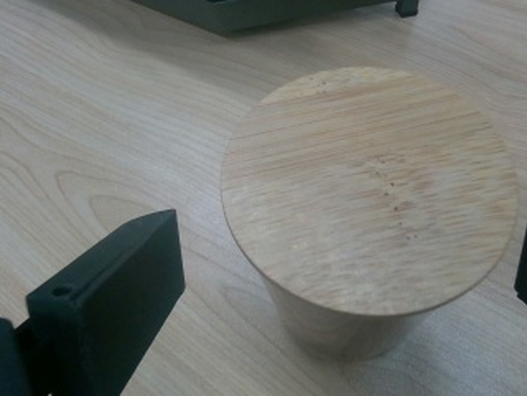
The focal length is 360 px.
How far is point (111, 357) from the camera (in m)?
0.06
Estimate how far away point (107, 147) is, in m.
0.20
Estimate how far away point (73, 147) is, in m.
0.20
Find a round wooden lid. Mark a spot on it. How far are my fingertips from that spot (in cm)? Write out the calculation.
Where the fingertips would meet: at (345, 219), depth ≈ 11.2 cm
Round wooden lid: at (369, 187), depth ≈ 7.8 cm
Ahead = object depth - fingertip depth = 7.8 - 11.2 = -3.4 cm
Right of the fingertips ≈ 0.3 cm
Down from the fingertips ≈ -0.9 cm
Distance = sqrt(ahead^2 + right^2 + down^2) = sqrt((-3.4)^2 + 0.3^2 + (-0.9)^2) = 3.5 cm
